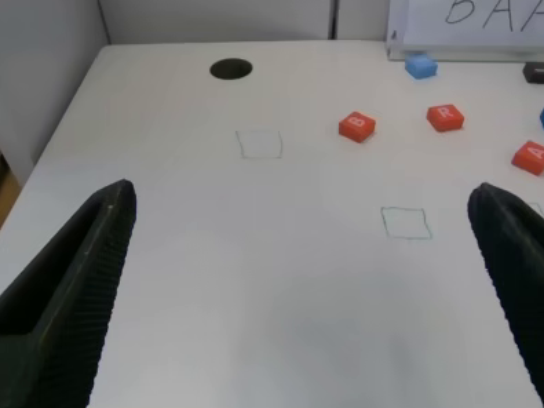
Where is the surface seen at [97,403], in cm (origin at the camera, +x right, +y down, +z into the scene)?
(-12.0, 13.7, 29.9)

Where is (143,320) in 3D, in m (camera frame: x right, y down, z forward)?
(-0.100, 0.091, 0.344)

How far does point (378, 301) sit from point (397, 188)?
137 millimetres

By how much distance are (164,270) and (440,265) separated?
0.235m

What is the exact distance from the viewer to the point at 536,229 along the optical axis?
0.332 ft

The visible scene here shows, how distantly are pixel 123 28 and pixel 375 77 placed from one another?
0.387 m

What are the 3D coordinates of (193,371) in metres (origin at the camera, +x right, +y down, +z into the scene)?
(-0.056, 0.120, 0.315)

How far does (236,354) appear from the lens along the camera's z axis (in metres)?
0.324

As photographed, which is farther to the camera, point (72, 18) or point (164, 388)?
point (72, 18)

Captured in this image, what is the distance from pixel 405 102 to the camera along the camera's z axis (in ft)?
1.817

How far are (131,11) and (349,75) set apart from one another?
1.105ft

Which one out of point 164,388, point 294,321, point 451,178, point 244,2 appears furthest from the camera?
point 244,2

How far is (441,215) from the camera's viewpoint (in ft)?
1.379

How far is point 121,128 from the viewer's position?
52.5 cm

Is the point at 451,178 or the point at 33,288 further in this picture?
the point at 451,178

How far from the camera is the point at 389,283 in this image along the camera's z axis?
367 mm

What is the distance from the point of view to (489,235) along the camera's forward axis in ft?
0.379

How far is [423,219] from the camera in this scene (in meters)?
0.418

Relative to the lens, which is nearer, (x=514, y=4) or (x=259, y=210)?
(x=259, y=210)

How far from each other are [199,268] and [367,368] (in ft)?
0.520

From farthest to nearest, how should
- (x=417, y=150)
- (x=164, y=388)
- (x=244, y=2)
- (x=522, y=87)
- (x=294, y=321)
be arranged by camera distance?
(x=244, y=2)
(x=522, y=87)
(x=417, y=150)
(x=294, y=321)
(x=164, y=388)

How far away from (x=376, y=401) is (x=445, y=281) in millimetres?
122

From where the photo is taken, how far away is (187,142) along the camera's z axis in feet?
1.651
